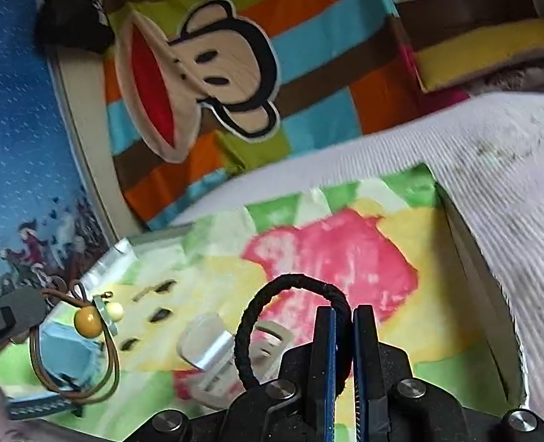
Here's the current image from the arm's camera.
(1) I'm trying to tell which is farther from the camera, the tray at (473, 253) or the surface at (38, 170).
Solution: The surface at (38, 170).
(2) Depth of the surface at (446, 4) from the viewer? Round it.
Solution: 125 centimetres.
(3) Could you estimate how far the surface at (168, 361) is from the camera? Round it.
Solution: 24 centimetres.
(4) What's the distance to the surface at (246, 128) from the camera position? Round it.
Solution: 137 centimetres.
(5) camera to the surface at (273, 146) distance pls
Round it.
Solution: 137 centimetres.
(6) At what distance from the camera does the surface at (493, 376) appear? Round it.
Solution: 14 centimetres.
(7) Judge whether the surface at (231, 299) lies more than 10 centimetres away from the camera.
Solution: Yes.
